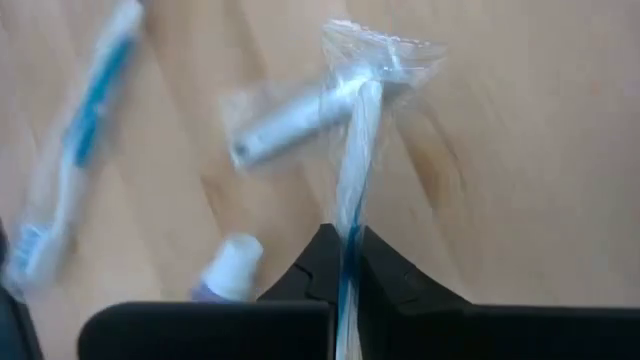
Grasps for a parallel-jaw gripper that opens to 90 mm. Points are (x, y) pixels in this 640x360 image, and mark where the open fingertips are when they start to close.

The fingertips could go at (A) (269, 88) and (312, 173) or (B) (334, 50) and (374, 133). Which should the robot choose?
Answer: A

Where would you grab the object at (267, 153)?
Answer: [[268, 93], [305, 170]]

